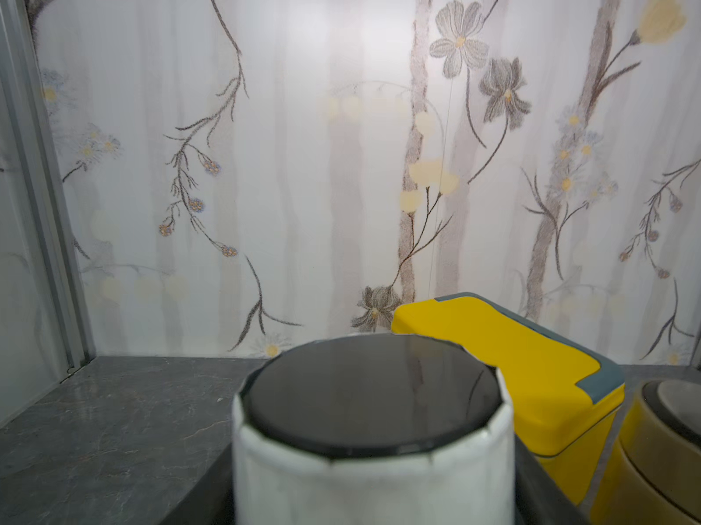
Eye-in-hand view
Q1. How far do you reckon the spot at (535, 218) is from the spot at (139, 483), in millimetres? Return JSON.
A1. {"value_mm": 634}

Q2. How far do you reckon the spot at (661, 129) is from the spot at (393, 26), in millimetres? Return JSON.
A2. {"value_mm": 487}

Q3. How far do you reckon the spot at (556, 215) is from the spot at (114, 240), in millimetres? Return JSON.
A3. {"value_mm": 741}

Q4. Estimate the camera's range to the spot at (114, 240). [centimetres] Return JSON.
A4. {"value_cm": 50.0}

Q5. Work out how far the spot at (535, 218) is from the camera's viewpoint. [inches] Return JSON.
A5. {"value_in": 19.5}

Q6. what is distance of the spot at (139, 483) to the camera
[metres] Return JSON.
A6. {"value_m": 0.317}

